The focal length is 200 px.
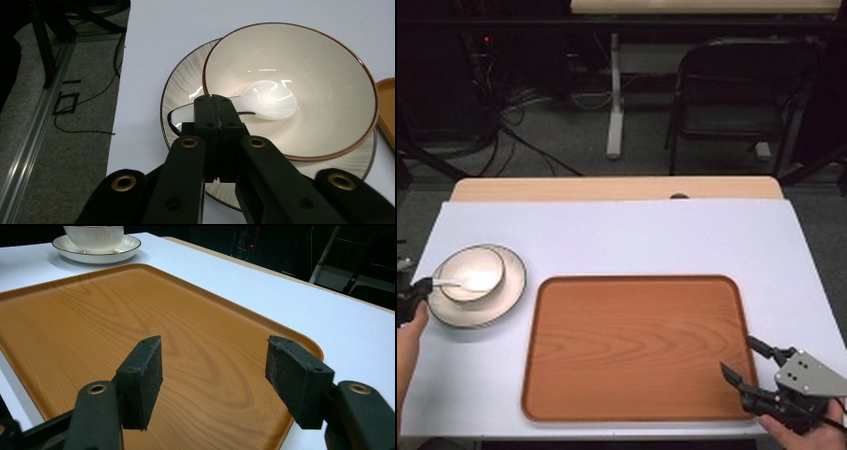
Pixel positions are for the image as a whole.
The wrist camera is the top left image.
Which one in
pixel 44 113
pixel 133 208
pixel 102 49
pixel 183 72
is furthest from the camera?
pixel 102 49

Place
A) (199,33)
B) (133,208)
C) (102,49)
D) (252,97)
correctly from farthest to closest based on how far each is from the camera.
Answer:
(102,49), (199,33), (252,97), (133,208)

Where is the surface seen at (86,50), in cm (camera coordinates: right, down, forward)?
(-67.6, -37.1, 121.9)

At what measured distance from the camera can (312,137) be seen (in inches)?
6.45

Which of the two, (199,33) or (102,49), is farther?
(102,49)

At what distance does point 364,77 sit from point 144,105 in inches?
7.56

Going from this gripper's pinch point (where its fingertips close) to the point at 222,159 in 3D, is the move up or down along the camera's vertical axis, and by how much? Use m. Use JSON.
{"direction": "down", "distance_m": 0.018}

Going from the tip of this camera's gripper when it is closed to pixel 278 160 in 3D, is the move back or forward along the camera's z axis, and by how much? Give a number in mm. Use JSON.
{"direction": "back", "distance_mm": 45}

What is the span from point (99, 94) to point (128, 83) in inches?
36.40

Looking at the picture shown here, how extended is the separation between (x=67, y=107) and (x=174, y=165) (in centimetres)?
116.6

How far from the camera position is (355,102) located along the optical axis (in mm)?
139

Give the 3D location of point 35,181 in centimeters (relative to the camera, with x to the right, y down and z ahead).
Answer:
(-68.1, 29.1, 84.4)

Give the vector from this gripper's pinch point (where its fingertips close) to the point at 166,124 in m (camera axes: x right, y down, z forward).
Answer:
(-0.037, 0.009, 0.063)

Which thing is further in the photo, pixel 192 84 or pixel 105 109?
pixel 105 109

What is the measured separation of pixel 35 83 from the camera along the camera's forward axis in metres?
1.108

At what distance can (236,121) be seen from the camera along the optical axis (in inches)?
3.49

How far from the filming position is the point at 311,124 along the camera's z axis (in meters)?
0.172

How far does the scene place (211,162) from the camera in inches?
3.38

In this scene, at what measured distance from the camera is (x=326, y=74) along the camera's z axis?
0.161 m

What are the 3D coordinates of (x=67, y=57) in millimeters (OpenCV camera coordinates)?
(-780, -328, 1203)

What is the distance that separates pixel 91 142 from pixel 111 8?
40.08 inches

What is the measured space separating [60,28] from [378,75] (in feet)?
4.874

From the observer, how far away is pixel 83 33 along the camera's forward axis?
129.7cm

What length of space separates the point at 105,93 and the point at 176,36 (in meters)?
0.908

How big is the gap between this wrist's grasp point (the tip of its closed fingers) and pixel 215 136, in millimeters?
29

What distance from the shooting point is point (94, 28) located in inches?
51.73

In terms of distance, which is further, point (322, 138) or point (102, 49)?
point (102, 49)
